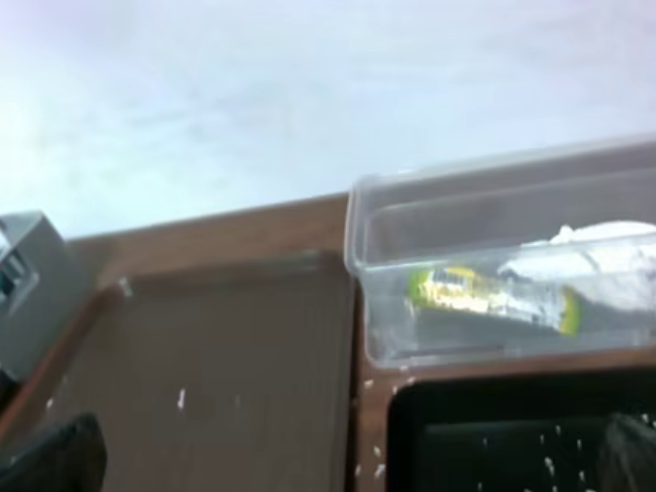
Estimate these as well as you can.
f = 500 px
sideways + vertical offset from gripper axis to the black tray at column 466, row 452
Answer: Right: 81 millimetres, down: 175 millimetres
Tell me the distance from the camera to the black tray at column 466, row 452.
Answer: 333 millimetres
